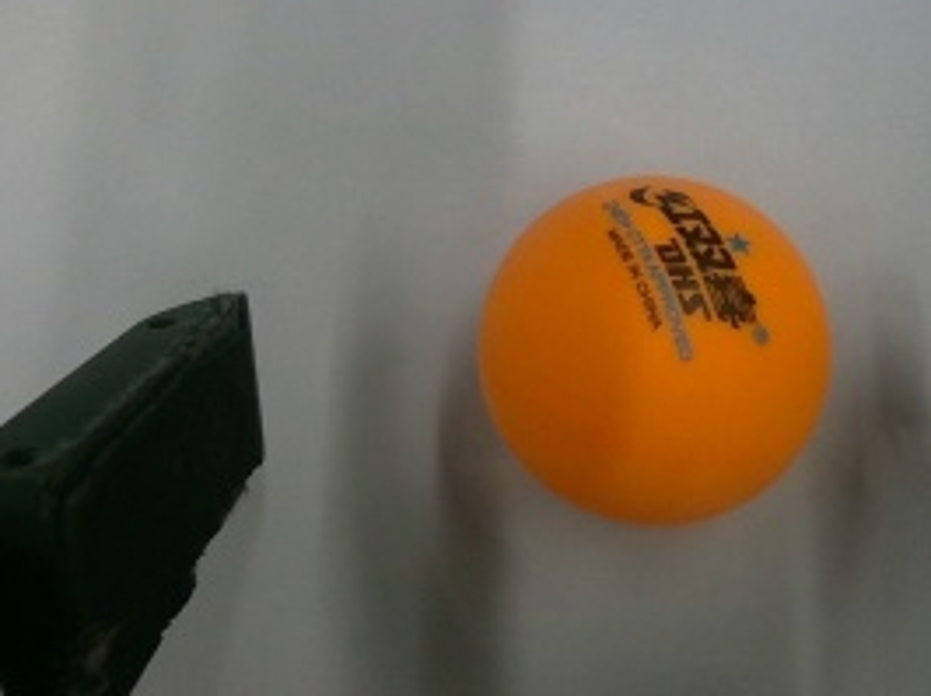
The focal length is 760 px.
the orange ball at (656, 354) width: 36 mm
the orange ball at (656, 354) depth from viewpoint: 71 mm
